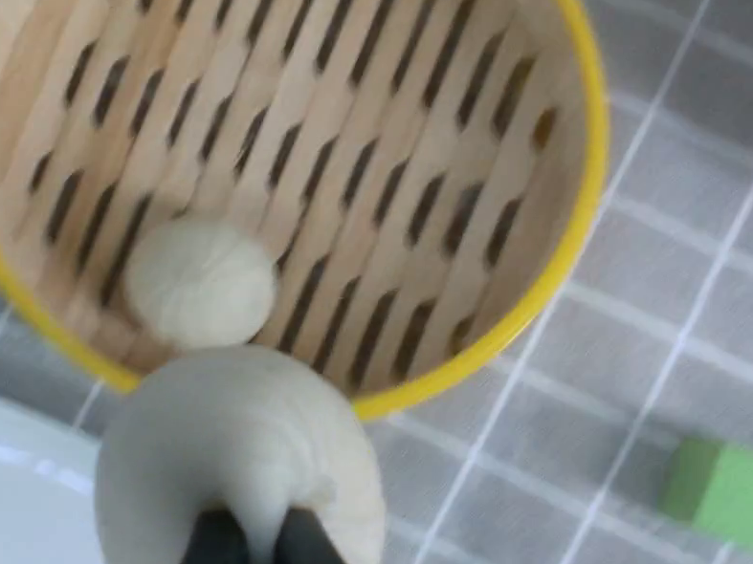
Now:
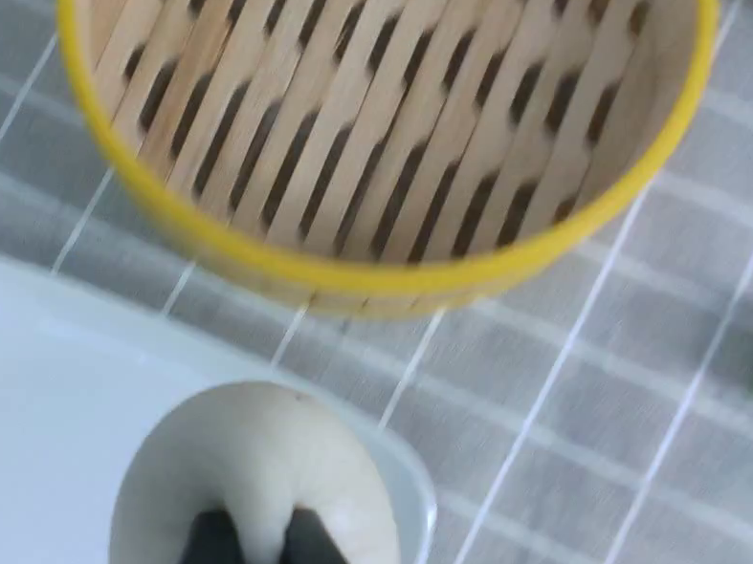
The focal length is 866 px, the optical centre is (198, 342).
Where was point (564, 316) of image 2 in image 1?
[469, 429]
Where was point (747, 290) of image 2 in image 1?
[655, 406]
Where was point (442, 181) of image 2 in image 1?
[341, 301]
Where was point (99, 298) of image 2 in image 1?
[16, 404]
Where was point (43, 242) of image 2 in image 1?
out of view
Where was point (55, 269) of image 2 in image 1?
out of view
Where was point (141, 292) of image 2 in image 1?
[56, 399]
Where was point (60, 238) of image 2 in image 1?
out of view
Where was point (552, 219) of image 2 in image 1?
[453, 338]
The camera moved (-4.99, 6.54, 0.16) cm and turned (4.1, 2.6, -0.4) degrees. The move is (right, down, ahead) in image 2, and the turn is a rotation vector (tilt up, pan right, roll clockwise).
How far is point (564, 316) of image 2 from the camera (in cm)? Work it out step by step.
Match in image 1: (469, 429)
Lens distortion: small
With the camera's turn undone = (469, 429) rotated by (-4.1, -2.6, 0.4) degrees = (428, 492)
Disparity in y = 492 - 316 = 176 px
Pixels from centre = 492 - 342 = 150 px
Depth = (focal length * move down - pixels from centre * move ahead) / disparity = (866 * 6.54 - 150 * 0.16) / 176 = (5663.64 - 24) / 176 = 5639.64 / 176 = 32.0 cm
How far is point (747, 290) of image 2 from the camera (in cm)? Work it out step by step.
Match in image 1: (655, 406)
Lens distortion: small
With the camera's turn undone = (655, 406) rotated by (-4.1, -2.6, 0.4) degrees = (609, 470)
Disparity in y = 470 - 290 = 180 px
Pixels from centre = 470 - 342 = 128 px
Depth = (focal length * move down - pixels from centre * move ahead) / disparity = (866 * 6.54 - 128 * 0.16) / 180 = (5663.64 - 20.48) / 180 = 5643.16 / 180 = 31.4 cm
